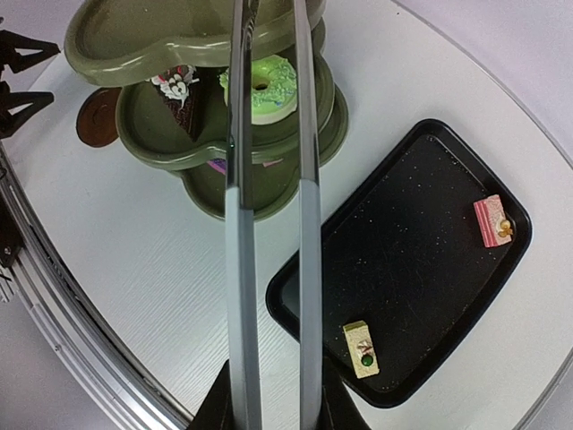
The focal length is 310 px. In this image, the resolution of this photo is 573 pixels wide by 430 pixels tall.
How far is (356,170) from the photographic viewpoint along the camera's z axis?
1.294ft

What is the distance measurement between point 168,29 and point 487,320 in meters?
0.494

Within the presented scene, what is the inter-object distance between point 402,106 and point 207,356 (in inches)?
17.39

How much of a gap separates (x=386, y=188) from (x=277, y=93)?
0.214 metres

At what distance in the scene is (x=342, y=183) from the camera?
394mm

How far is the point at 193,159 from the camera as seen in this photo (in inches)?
10.16

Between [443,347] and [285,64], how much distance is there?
0.382 meters

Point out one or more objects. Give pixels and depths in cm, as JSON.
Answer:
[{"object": "yellow slice", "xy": [360, 348], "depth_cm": 32.8}, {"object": "pink slice", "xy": [492, 221], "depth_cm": 33.7}, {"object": "black tray", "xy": [403, 243], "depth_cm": 37.6}]

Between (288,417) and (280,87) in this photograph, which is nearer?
(280,87)

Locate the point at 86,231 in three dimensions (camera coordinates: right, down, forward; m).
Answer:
(-0.299, 0.025, 0.411)

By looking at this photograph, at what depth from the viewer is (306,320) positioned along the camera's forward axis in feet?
0.219

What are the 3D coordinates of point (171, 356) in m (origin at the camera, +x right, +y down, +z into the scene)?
(-0.151, 0.196, 0.378)

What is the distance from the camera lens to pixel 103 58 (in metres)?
0.157

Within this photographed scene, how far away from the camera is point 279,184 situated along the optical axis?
39.2cm

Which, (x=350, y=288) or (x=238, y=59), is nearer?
(x=238, y=59)

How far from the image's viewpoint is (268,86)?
0.795 feet

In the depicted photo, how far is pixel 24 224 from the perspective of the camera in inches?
16.55

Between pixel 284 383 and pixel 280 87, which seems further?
pixel 284 383
